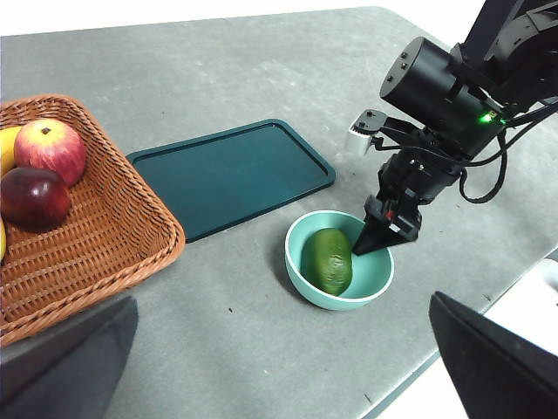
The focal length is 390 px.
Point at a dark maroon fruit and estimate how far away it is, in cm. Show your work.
Pixel: (34, 196)
Edges: (35, 168), (35, 232)
Size in pixels = 232 - 168 = 64 px
Actual size ≈ 6.6 cm
Distance from the camera = focal length · actual size / size in pixels = 390 · 6.6 / 64 = 40.2 cm
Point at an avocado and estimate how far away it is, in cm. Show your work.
Pixel: (327, 258)
Edges: (312, 263), (351, 260)
Size in pixels = √((351 - 312)² + (263 - 260)²) = 39 px
Actual size ≈ 4.3 cm
Distance from the camera = focal length · actual size / size in pixels = 390 · 4.3 / 39 = 43.0 cm
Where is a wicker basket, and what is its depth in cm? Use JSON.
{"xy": [105, 236], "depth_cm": 43.1}
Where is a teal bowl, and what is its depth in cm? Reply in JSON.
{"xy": [344, 305], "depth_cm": 40.1}
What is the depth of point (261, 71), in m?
0.77
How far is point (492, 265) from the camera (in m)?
0.54
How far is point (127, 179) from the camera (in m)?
0.43
